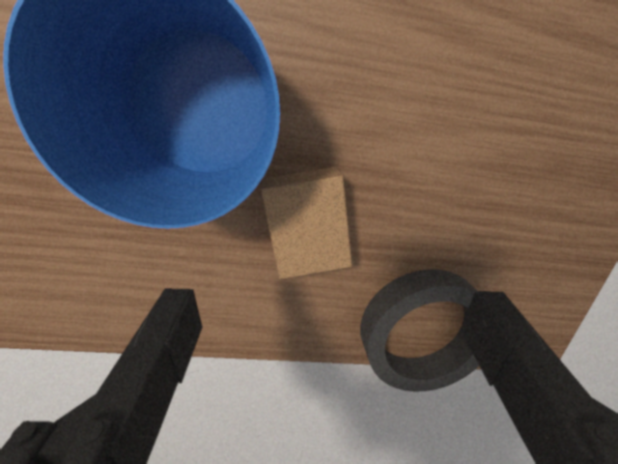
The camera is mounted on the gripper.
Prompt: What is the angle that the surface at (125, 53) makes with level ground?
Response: 80°

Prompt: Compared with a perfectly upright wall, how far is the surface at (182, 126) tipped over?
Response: 90°

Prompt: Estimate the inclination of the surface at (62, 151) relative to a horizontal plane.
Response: 90°

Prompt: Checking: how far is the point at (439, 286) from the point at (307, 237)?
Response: 10.3 centimeters

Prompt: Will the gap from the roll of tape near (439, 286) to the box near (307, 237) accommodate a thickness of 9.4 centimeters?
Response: No

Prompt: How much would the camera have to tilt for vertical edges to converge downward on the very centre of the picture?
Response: 23°

